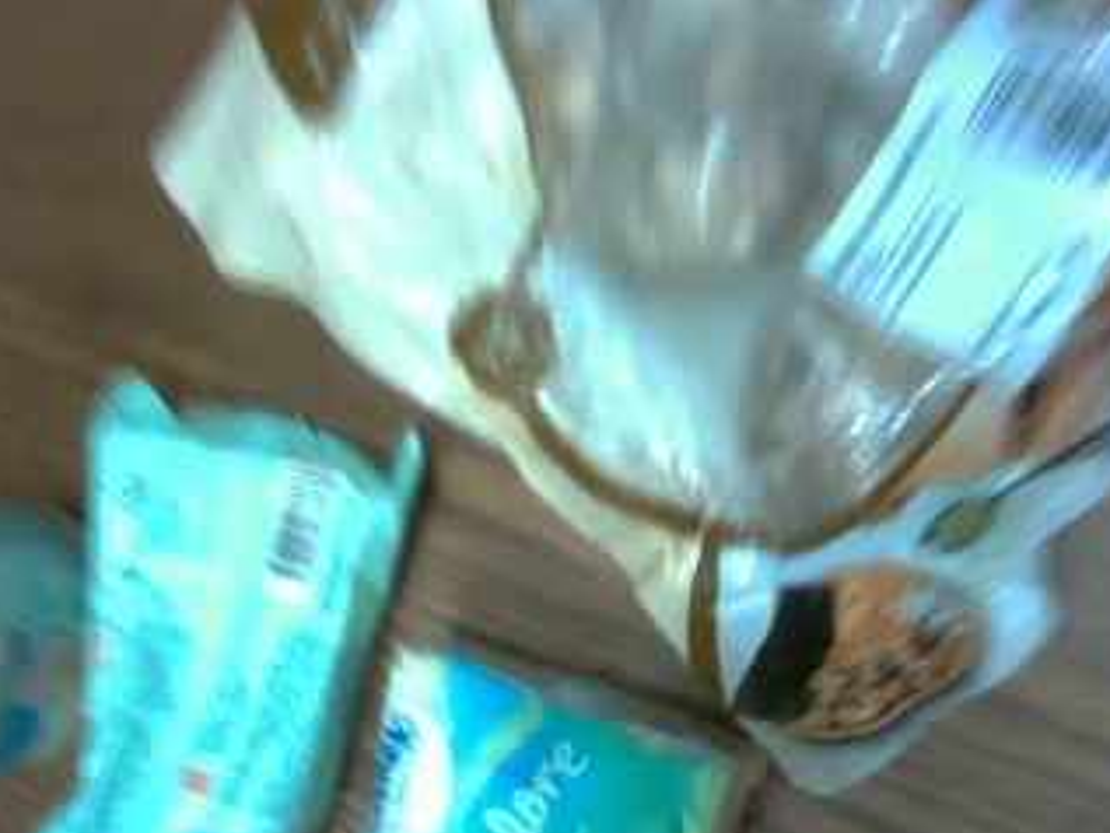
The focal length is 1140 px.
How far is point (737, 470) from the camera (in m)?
0.204
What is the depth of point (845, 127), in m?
0.183
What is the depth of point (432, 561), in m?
0.251
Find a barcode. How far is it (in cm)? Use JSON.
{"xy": [1066, 110], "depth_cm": 16.7}
